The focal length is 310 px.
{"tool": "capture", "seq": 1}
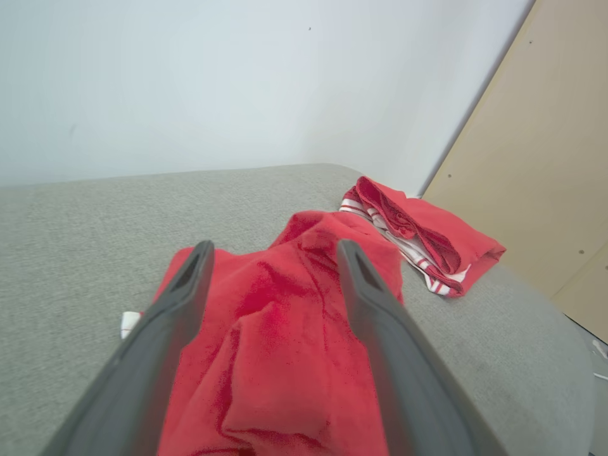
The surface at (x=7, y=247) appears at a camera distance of 0.192 metres.
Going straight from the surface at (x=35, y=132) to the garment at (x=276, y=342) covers 0.458 metres.
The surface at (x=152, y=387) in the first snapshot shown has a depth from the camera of 0.059 metres.
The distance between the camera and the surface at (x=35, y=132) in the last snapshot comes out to 0.366 metres.
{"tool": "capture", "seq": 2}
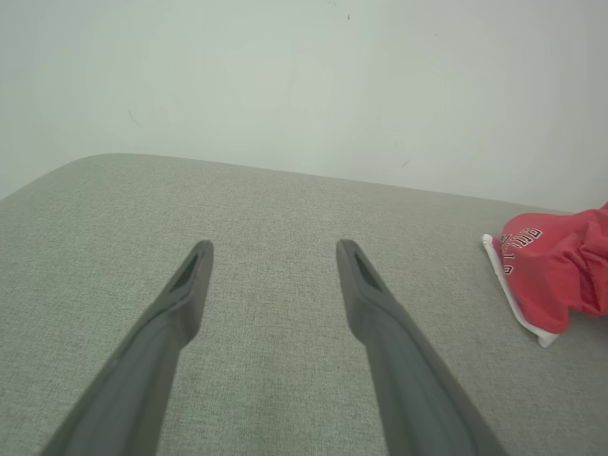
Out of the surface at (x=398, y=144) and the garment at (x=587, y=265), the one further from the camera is the surface at (x=398, y=144).
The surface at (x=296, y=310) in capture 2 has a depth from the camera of 0.239 metres.
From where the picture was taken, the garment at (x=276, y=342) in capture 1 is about 0.120 metres away.
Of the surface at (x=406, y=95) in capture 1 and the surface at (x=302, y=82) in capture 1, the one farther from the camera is the surface at (x=406, y=95) in capture 1.
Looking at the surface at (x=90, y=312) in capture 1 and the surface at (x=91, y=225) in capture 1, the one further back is the surface at (x=91, y=225) in capture 1.
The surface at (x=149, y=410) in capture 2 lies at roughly 0.057 metres from the camera.
